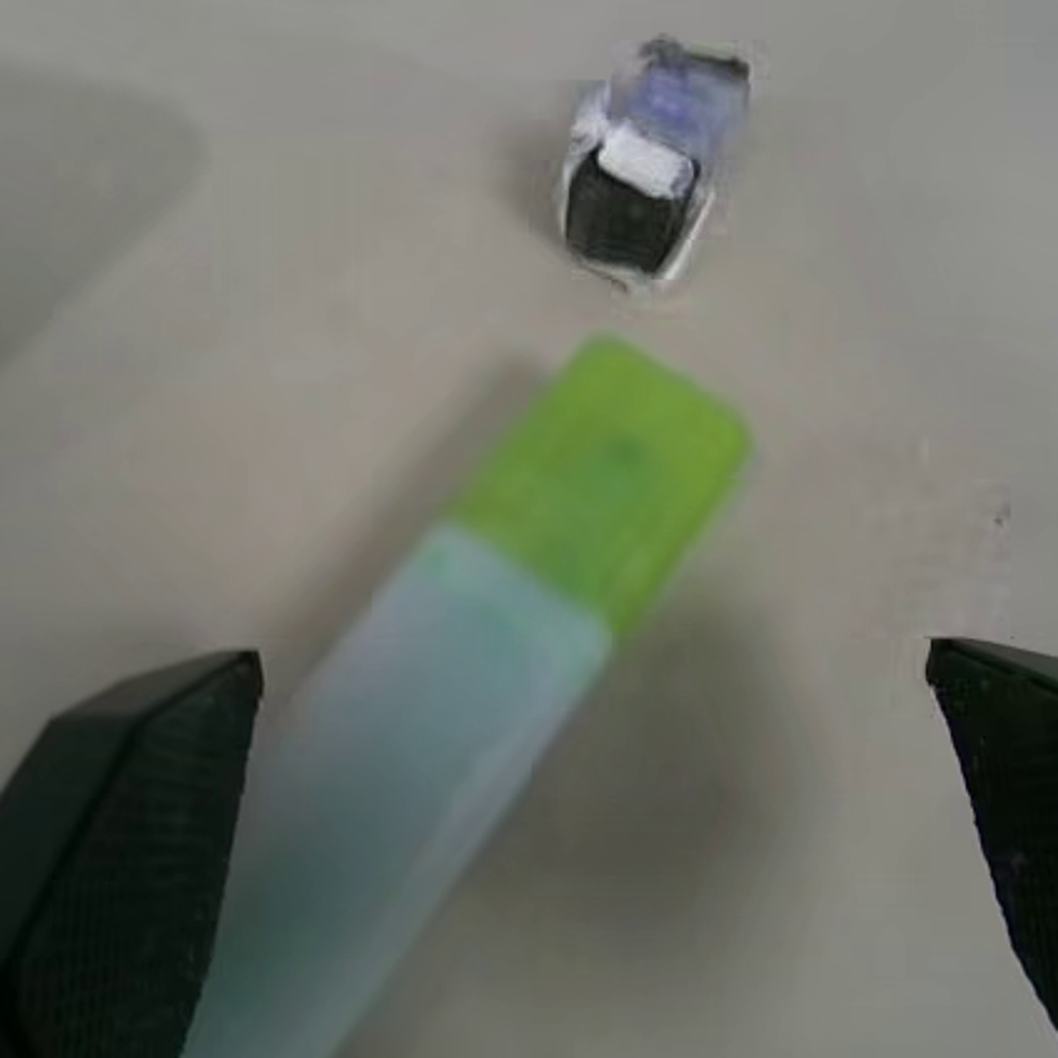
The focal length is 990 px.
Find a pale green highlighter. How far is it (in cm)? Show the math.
Position in the image: (422, 724)
Edge pixels: (294, 702), (486, 838)
Size in the image = √((486 − 294)² + (838 − 702)²) = 235 px
Real size ≈ 2.7 cm
Distance from the camera = focal length × real size ÷ size in the image = 990 × 2.7 ÷ 235 = 11.4 cm
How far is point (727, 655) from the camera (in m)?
0.133
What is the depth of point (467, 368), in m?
0.151
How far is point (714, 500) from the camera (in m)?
0.131
